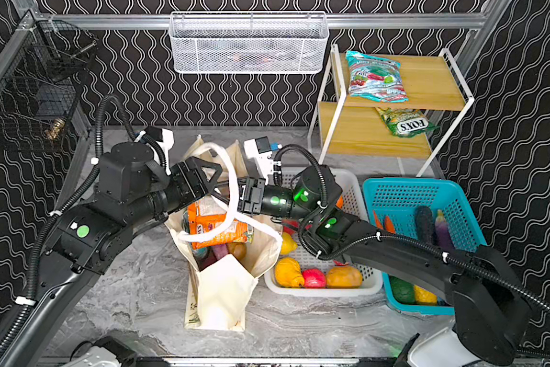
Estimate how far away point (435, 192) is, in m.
0.977
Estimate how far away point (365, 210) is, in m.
0.909
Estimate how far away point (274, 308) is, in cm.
85.7
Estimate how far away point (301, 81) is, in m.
1.134
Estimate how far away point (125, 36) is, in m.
1.016
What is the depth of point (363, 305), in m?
0.863
